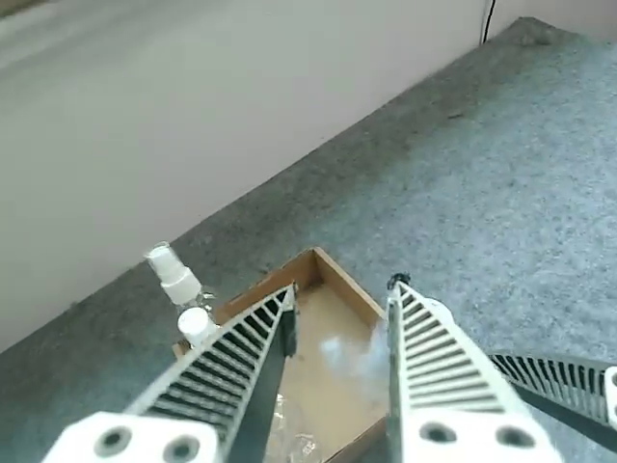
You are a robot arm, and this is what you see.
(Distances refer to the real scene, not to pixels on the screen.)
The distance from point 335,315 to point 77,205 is 10.7 inches.
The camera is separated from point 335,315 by 15.4 inches.
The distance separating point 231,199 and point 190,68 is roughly 6.4 inches.
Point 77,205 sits 16.8 inches from the camera.
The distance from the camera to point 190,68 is 16.5 inches.
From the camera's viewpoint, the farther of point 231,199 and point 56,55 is point 231,199.
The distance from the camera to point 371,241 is 17.4 inches.
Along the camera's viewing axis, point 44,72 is 13.9 inches out.
